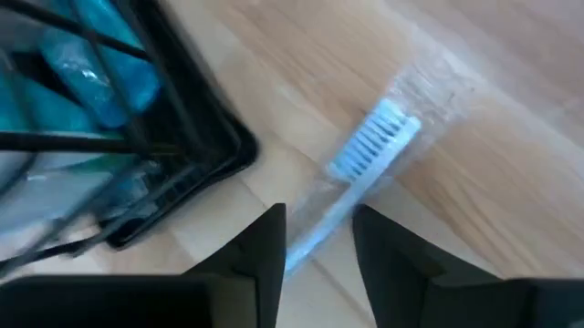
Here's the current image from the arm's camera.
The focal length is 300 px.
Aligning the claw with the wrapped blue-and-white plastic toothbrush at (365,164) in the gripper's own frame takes 2 cm to the right and 2 cm up.
